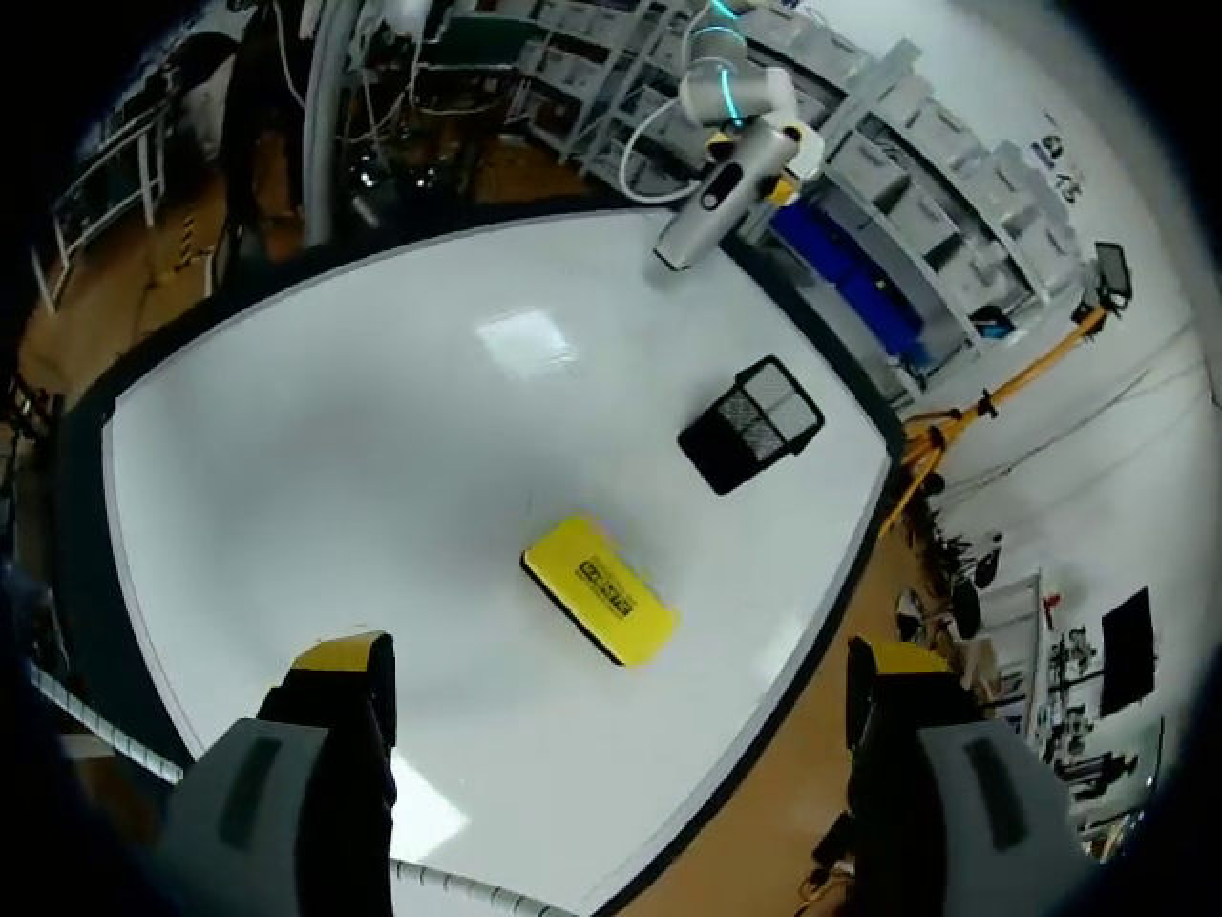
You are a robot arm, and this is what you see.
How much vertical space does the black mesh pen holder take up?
0.097 m
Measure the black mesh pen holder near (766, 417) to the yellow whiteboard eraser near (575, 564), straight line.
0.177 m
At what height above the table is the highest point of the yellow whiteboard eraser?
0.028 m
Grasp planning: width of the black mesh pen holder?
0.068 m
